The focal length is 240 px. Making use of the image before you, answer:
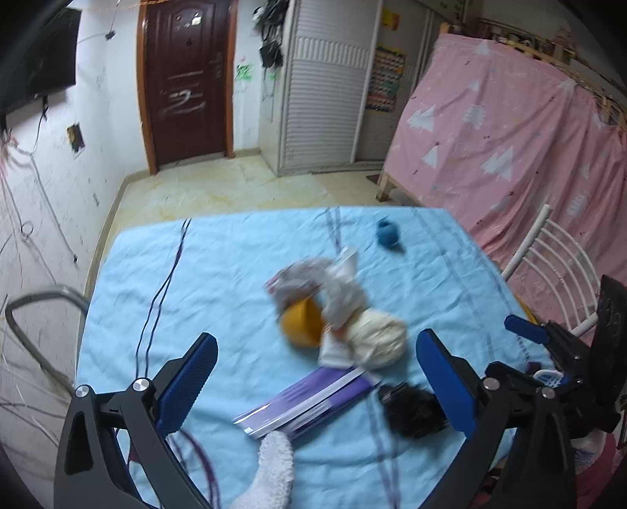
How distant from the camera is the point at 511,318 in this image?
0.596ft

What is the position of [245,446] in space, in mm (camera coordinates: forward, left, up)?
(138, 52, -135)

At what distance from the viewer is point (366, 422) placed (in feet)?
0.54

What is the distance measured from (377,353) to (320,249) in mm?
153

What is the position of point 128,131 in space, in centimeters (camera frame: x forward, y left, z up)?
(146.1, 173.8, 126.4)

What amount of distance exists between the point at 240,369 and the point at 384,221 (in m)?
0.25

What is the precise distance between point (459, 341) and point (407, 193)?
1573mm

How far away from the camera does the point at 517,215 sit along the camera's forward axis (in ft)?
3.08

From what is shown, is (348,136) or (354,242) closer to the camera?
(354,242)

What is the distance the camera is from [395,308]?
0.25m

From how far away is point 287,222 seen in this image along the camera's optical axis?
1.066 ft

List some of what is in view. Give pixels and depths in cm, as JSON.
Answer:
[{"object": "purple packet", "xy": [310, 399], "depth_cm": 16.0}]

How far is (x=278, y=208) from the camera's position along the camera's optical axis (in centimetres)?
165.5

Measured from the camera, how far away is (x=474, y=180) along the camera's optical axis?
1.12 metres

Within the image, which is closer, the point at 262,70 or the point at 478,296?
the point at 478,296

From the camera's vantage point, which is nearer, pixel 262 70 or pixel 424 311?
pixel 424 311

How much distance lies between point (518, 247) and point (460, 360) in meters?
1.44

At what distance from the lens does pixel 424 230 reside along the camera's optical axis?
0.36 metres
